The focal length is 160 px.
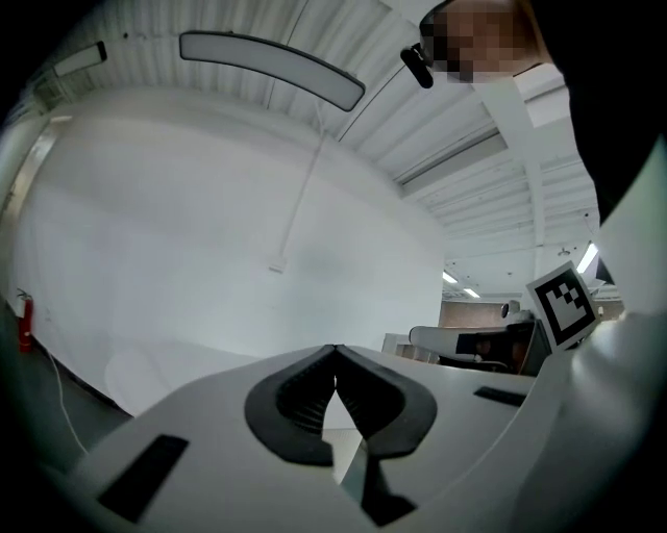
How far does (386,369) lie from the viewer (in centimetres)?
7.3

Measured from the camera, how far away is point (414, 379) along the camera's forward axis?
0.061 meters
